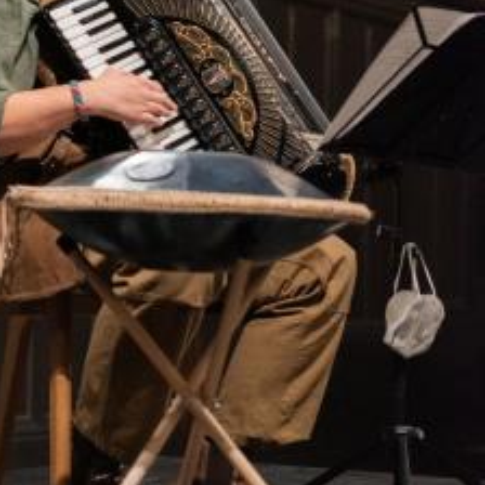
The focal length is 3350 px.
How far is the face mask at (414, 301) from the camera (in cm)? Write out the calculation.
Endpoints: (418, 246), (390, 350)
True size ≈ 18.6 cm
Size in pixels = √((418 - 390)² + (350 - 246)²) = 108 px
Distance = focal length × true size / size in pixels = 3350 × 18.6 / 108 = 576.9 cm
